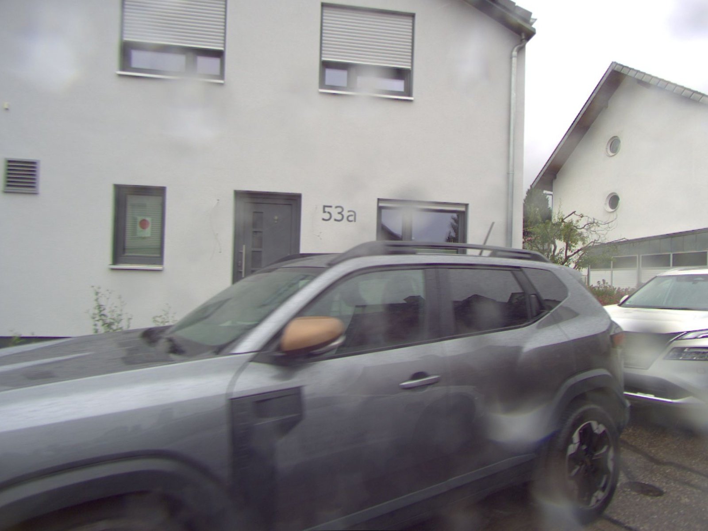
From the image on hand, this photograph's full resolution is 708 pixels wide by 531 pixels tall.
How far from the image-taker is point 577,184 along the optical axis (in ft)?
84.1

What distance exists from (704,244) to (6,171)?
20040mm

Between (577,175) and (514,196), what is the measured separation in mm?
21303

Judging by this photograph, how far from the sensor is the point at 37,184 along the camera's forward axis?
261 inches

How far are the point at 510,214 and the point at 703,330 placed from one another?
150 inches

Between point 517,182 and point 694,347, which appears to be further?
point 517,182

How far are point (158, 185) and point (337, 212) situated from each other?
2.81 m

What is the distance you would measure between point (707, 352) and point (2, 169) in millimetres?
9229

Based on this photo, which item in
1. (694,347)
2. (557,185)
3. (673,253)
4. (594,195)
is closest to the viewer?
(694,347)

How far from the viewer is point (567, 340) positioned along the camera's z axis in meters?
2.69

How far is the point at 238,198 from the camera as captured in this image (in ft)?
23.4

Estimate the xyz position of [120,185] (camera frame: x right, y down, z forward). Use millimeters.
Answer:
(-3636, -1196, 6889)

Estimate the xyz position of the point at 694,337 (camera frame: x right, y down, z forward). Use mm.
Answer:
(3179, 648, 3979)

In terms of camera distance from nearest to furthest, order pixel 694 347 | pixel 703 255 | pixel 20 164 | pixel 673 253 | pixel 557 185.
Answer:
pixel 694 347 < pixel 20 164 < pixel 703 255 < pixel 673 253 < pixel 557 185

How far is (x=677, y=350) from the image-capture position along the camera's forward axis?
13.4ft

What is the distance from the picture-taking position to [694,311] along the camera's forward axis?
450 cm

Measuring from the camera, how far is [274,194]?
23.6 feet

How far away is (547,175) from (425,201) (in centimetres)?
2404

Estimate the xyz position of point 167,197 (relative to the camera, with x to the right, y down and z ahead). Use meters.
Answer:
(-2.89, -1.01, 6.84)

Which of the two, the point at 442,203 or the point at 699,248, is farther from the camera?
the point at 699,248

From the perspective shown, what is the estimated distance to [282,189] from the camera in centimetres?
706

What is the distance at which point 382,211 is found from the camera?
730cm

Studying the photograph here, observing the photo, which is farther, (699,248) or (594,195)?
(594,195)
